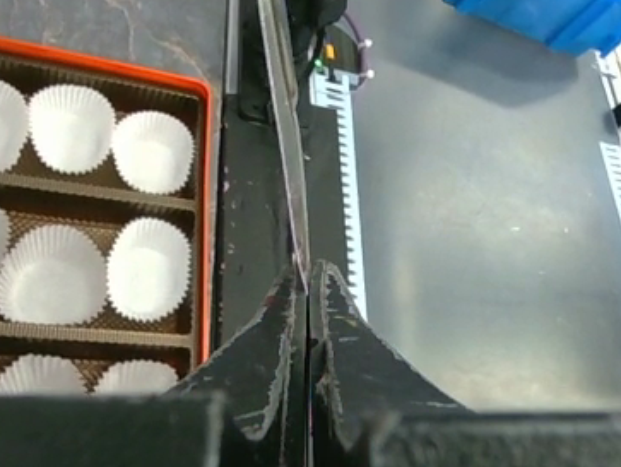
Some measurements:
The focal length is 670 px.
Of the pair pixel (271,202) and pixel (558,7), the one farther out is pixel (558,7).
Weighing pixel (257,89) against pixel (35,115) for camera distance, the nearer is pixel (35,115).
The estimated depth of pixel (443,70) from the camera is 75 centimetres.
The camera sees pixel (495,254) at a depth of 66 centimetres.
